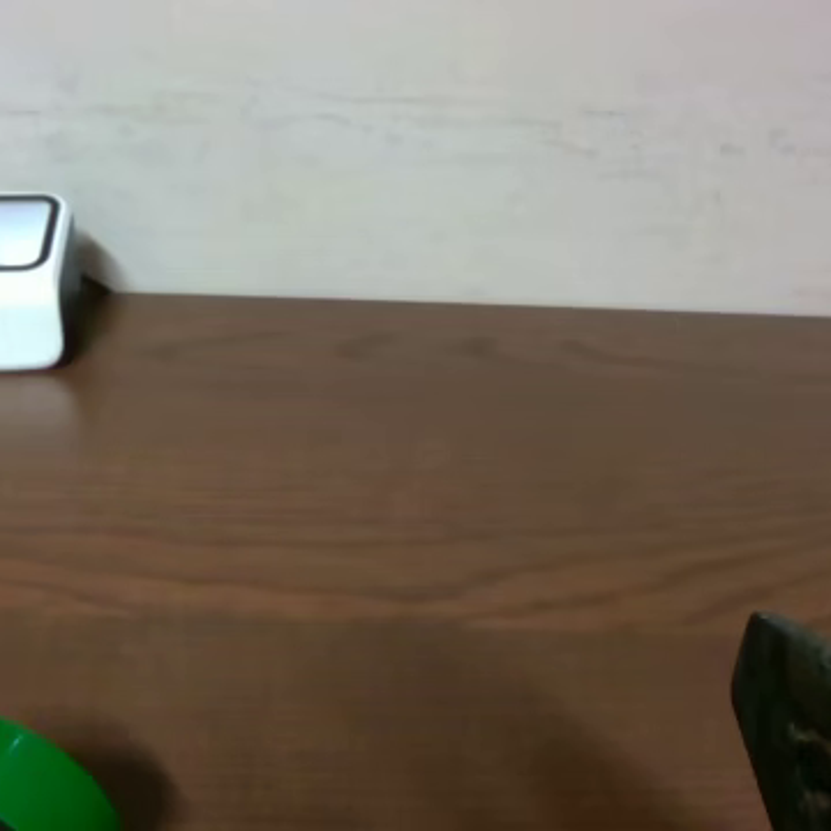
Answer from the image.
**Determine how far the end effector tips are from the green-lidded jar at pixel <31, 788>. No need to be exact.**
About 14 cm.

